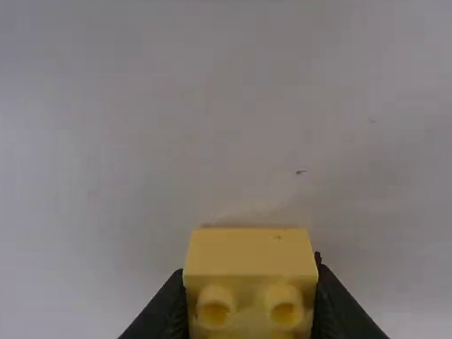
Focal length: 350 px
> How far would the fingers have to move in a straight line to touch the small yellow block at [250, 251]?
1.3 cm
